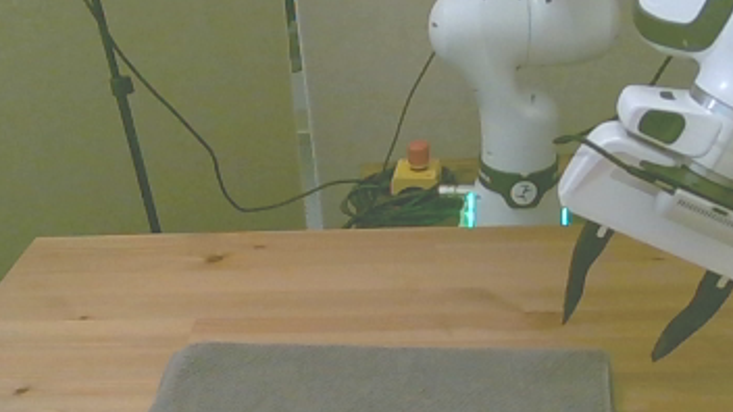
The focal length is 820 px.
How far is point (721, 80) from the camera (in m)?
0.588
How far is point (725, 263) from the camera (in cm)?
65.2
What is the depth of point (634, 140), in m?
0.614
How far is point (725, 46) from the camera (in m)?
0.589
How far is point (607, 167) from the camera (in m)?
0.635
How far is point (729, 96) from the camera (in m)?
0.582
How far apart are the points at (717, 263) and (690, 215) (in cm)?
4.7
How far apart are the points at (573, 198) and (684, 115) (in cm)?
10.3
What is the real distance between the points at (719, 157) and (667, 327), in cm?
17.0
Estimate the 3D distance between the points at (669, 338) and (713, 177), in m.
0.151
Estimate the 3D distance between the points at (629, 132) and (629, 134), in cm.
0.6
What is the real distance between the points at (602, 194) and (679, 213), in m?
0.061
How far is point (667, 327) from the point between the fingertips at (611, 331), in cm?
4.7
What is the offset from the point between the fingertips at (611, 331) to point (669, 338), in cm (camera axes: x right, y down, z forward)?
4.4, 0.4, -1.9
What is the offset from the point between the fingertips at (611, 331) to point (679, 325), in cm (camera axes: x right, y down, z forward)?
5.1, -0.7, -2.6
